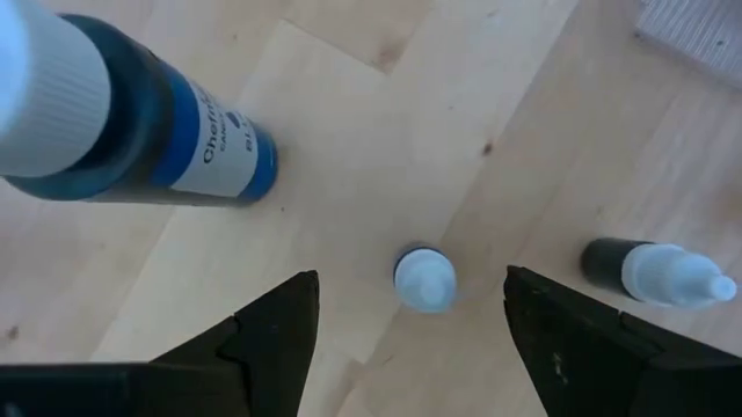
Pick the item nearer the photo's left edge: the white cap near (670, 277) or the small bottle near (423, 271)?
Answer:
the small bottle
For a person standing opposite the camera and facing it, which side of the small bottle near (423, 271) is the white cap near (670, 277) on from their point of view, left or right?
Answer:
left
